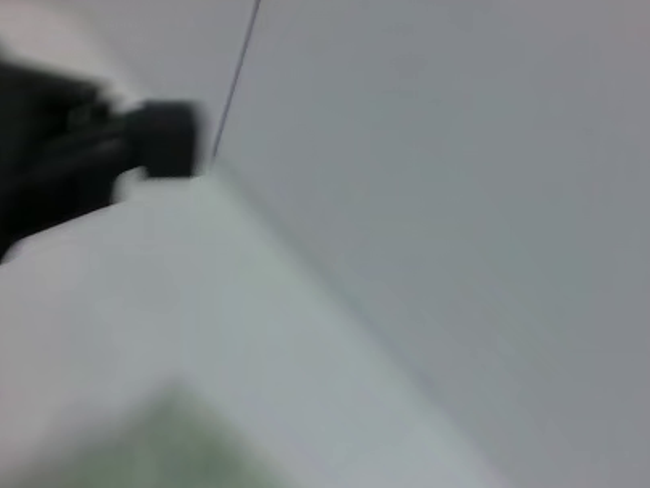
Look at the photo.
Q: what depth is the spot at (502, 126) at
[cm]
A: roughly 46.4 centimeters
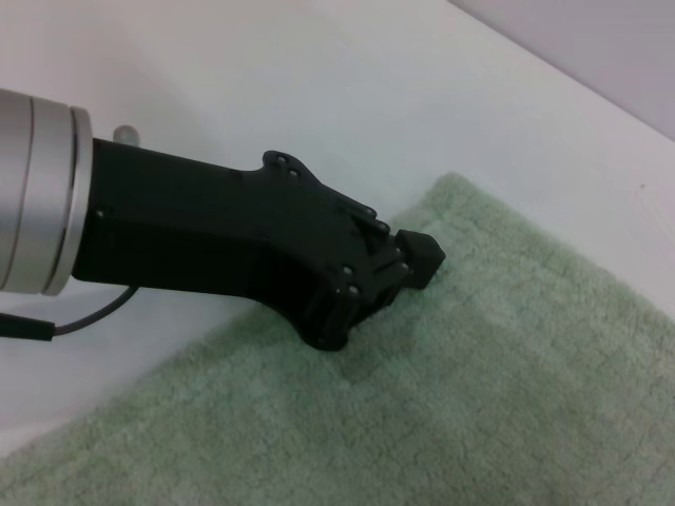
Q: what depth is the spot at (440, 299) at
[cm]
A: roughly 26.6 centimeters
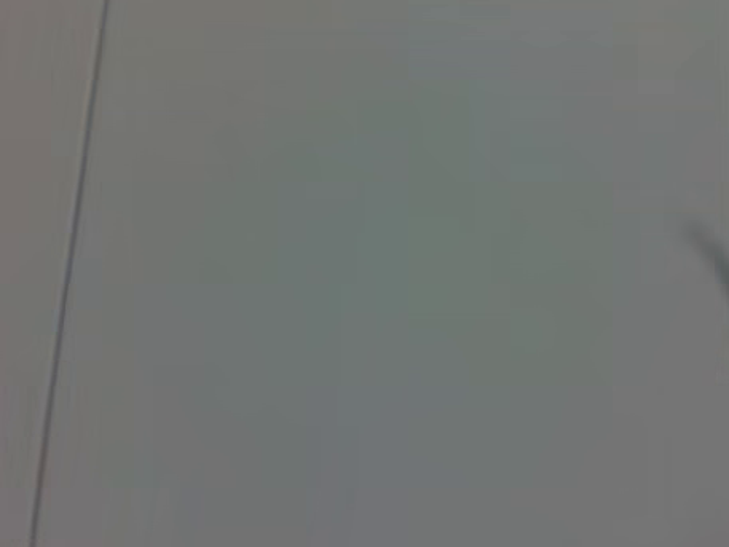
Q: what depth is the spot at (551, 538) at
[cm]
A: roughly 36.4 centimeters
